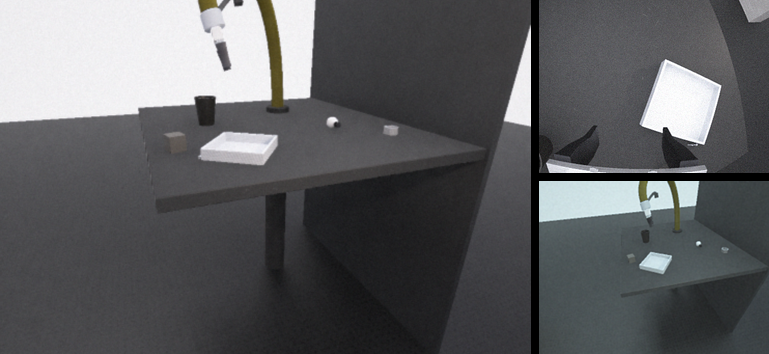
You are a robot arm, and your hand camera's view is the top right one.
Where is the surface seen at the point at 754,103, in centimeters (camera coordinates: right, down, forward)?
(99.5, 17.9, 136.3)

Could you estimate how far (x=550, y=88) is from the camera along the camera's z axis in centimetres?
28.4

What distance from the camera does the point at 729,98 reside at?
40.0 centimetres

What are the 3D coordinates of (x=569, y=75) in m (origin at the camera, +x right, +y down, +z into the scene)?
(-0.175, -0.021, 0.298)

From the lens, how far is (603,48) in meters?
0.322

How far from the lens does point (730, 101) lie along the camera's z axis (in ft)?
1.315

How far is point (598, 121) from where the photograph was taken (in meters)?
0.307

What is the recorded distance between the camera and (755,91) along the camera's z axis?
1.383 metres

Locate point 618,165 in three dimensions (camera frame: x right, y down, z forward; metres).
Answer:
(-0.072, 0.171, 0.310)

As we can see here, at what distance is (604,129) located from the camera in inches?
12.16

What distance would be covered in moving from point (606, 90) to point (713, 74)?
0.870ft

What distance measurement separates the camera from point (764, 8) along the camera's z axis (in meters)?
1.197

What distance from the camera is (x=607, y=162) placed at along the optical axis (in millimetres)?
304
